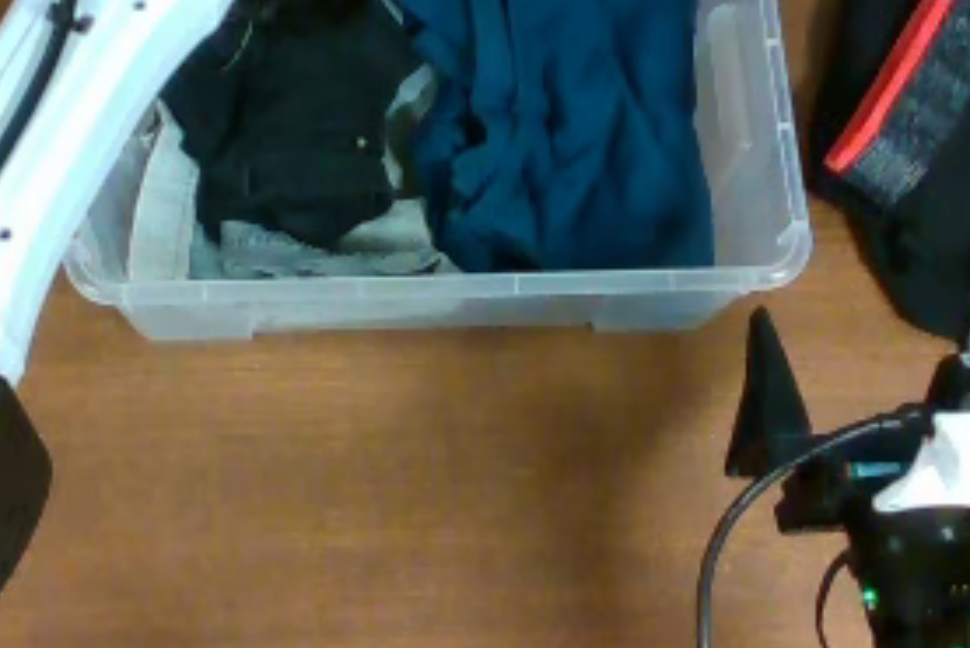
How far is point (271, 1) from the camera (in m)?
0.718
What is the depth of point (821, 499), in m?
0.708
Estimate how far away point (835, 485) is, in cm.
69.4
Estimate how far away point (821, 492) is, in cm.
69.9
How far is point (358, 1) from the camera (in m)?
0.736
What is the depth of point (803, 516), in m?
0.730
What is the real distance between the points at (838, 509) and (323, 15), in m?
0.324
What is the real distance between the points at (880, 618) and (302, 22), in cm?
36.7
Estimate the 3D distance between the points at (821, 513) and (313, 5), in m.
0.328
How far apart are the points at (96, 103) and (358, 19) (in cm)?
23.9
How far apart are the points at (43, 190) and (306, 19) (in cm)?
25.8
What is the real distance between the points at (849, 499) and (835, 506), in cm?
1.0
